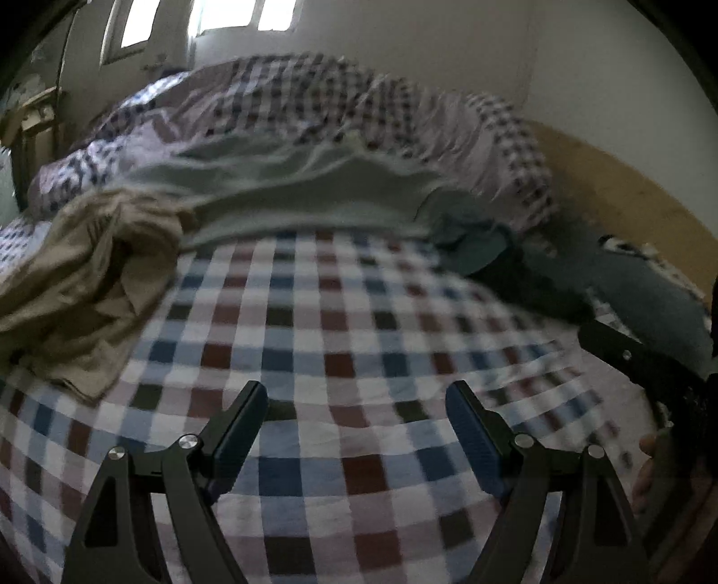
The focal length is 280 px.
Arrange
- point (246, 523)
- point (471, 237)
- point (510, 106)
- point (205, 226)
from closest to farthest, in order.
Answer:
point (246, 523), point (205, 226), point (471, 237), point (510, 106)

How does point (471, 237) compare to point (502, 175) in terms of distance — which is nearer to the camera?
point (471, 237)

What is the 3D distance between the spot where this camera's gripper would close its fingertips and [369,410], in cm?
8.0

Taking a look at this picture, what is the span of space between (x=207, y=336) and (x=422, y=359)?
193 mm

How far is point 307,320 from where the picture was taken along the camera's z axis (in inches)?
9.81

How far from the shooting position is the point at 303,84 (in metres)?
0.54

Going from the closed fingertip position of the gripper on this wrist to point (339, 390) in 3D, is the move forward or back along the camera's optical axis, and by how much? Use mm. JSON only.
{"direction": "forward", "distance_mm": 77}

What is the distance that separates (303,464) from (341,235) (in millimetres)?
301

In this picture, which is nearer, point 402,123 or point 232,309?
point 232,309

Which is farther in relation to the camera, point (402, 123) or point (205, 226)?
point (402, 123)

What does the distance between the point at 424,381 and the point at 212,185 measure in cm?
40.5

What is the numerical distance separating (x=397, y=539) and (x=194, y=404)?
0.514ft

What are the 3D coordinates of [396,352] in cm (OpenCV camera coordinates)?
(3.9, 3.5, 24.8)

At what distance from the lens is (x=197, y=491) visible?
50 mm

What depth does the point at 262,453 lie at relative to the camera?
5.76 inches

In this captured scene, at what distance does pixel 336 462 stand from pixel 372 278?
0.684 feet

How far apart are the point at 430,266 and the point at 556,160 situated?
3.313 feet

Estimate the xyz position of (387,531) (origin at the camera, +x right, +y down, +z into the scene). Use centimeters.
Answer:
(2.0, 12.5, 12.3)

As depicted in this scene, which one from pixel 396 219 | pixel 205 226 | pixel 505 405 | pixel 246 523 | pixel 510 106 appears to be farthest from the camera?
pixel 510 106

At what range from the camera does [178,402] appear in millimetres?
159

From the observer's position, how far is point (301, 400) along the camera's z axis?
19.3 cm

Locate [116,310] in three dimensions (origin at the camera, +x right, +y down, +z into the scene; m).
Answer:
(-0.216, -0.003, 0.185)

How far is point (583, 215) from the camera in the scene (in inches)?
24.13

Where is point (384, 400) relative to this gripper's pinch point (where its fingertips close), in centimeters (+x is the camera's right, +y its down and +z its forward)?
(2.5, 3.4, 8.1)

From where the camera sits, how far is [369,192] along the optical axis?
433mm

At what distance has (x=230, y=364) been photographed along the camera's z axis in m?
0.20

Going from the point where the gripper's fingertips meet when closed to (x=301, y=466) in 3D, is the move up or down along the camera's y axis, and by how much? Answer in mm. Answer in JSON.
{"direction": "down", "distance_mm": 57}
